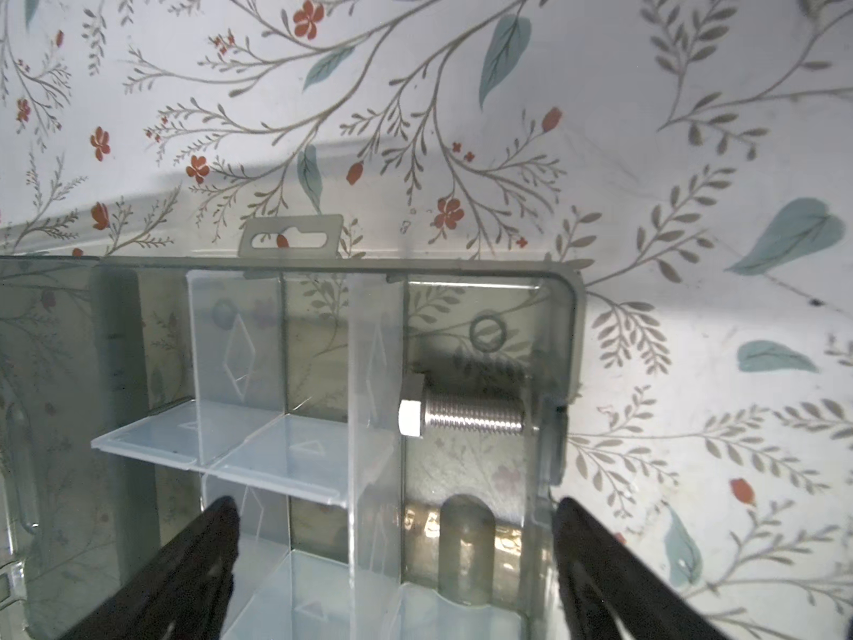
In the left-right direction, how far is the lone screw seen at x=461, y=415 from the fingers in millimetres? Seen from the wrist camera, the lone screw seen at x=461, y=415 is offset from the fingertips by 28 mm right.
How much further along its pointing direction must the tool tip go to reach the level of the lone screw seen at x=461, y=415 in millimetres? Depth-wise, along the approach, the lone screw seen at x=461, y=415 lies in front of the fingers by 50 mm.
